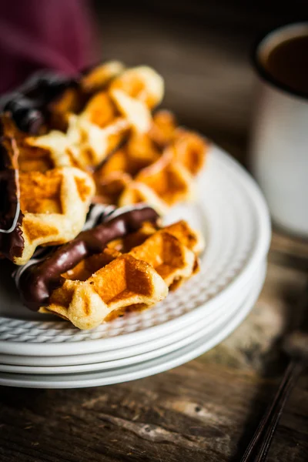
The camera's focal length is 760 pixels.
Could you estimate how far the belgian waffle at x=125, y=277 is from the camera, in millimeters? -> Approximately 363mm.
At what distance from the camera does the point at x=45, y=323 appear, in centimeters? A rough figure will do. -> 36cm, roughly.
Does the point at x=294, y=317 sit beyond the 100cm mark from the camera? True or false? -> False
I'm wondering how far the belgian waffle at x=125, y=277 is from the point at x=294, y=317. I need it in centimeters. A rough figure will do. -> Estimated: 11cm.
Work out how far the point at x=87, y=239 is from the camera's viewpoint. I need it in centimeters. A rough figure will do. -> Its depth is about 38cm.
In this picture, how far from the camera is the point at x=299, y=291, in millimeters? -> The point at x=299, y=291 sits about 442mm away.
